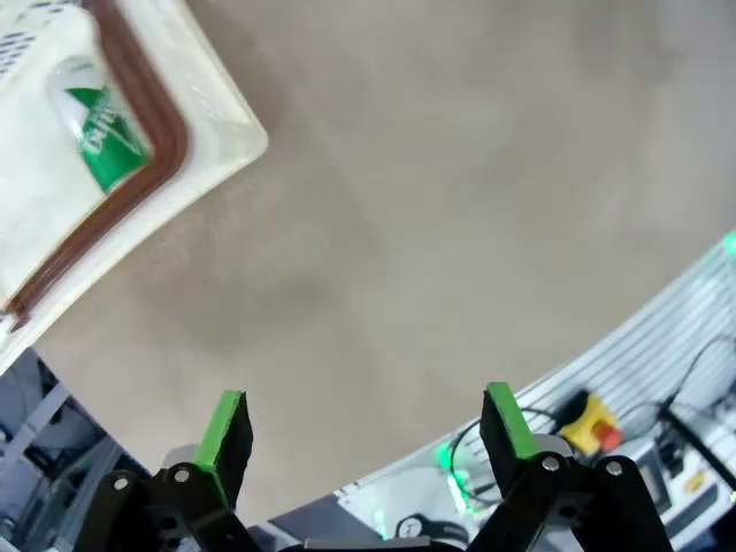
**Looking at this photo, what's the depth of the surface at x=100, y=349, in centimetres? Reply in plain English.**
Relative to the camera, the surface at x=100, y=349 sits at a depth of 39.2cm.

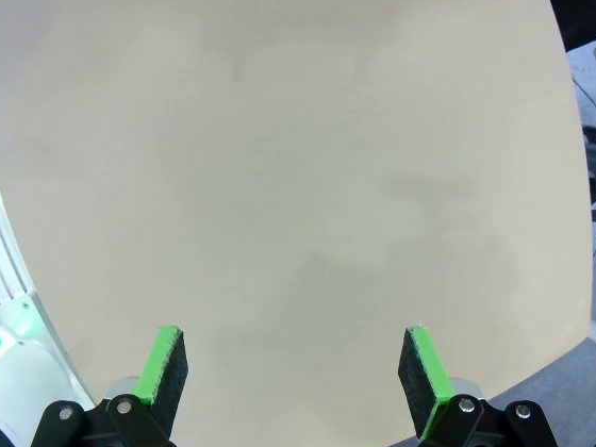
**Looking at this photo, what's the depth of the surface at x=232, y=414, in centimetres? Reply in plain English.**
Relative to the camera, the surface at x=232, y=414 sits at a depth of 34.1cm.

